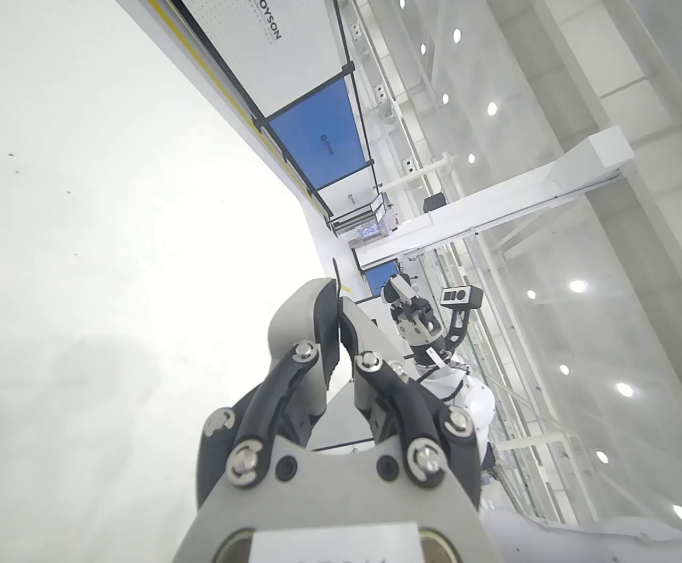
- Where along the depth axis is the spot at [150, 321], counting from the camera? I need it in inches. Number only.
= 7.9
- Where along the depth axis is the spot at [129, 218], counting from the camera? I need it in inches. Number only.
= 8.3
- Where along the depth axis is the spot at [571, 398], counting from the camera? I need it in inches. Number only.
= 142.0
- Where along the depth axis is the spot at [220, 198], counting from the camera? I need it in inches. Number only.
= 13.9
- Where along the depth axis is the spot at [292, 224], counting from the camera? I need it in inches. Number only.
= 24.5
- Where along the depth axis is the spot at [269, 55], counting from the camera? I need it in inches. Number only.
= 61.5
